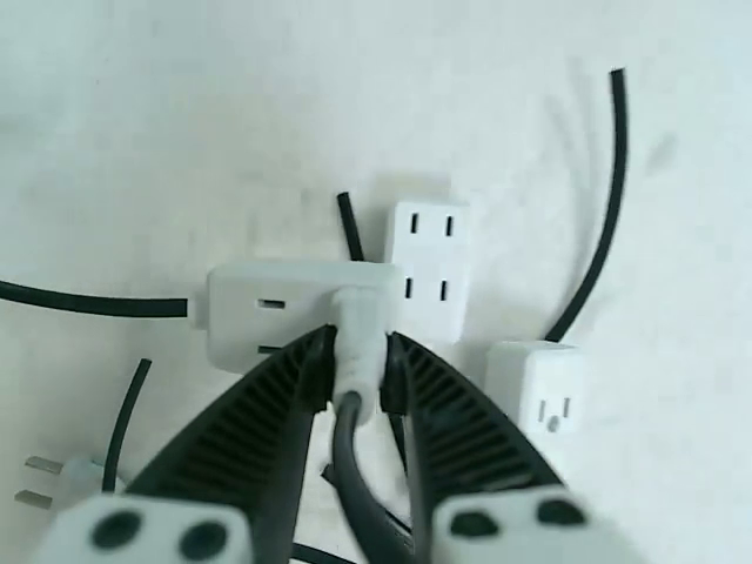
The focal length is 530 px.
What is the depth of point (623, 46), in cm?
20.6
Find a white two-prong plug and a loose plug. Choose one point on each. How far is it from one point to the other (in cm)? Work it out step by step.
White two-prong plug: pixel (358, 335), depth ~ 12.6 cm
Loose plug: pixel (78, 479), depth ~ 19.8 cm
Difference in the image plane ~ 12.2 cm
Depth difference = 19.8 - 12.6 = 7.2 cm
Straight-line distance = sqrt(difference in the image plane**2 + depth difference**2) = sqrt(12.2**2 + 7.2**2) = 14.2 cm
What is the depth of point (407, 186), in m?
0.206
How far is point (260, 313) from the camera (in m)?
0.147
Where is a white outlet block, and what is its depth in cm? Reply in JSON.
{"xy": [272, 313], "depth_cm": 14.6}
